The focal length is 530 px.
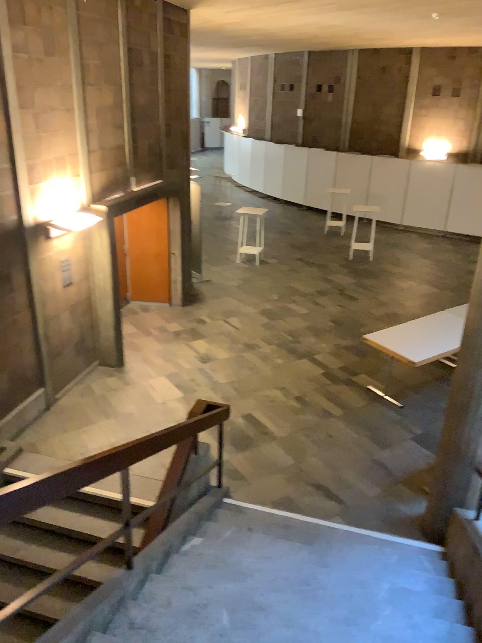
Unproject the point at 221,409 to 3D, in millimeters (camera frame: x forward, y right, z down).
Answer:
(4180, -150, 747)

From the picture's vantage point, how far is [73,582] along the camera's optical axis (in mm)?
2811

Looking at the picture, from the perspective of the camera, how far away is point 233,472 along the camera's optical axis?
499 cm

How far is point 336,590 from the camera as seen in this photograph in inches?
132

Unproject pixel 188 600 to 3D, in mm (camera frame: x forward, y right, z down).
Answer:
(2902, -283, 1562)

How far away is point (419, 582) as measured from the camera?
11.8 ft

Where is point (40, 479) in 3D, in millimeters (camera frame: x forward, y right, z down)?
(2082, -784, 648)

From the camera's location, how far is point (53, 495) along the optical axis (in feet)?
7.00

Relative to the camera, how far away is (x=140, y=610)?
273 cm

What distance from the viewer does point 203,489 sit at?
463 cm

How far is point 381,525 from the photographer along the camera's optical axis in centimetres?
483

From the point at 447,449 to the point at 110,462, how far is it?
2927 millimetres

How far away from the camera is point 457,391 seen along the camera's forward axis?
13.9ft

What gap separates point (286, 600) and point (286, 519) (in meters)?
1.41

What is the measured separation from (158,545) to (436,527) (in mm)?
2427
